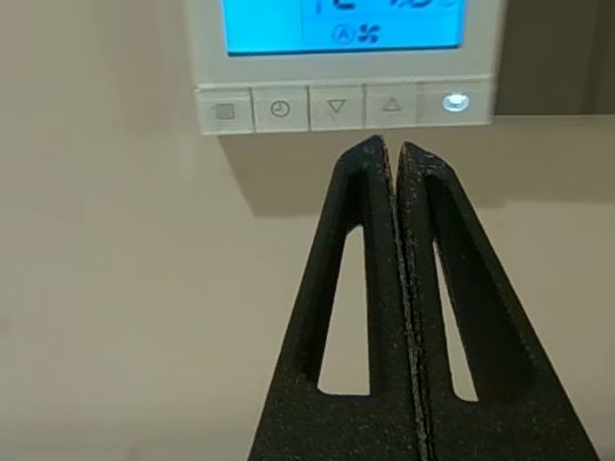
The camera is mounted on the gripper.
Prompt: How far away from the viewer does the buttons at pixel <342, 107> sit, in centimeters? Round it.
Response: 22 centimeters.

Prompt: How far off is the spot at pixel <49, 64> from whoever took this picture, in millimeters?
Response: 231 millimeters.

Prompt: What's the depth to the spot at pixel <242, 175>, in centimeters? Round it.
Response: 26 centimeters.

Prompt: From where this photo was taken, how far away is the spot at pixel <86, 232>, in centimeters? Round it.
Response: 27 centimeters.

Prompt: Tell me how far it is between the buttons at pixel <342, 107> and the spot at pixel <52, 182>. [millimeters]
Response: 105 millimeters.

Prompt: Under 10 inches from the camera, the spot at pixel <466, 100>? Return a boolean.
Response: True

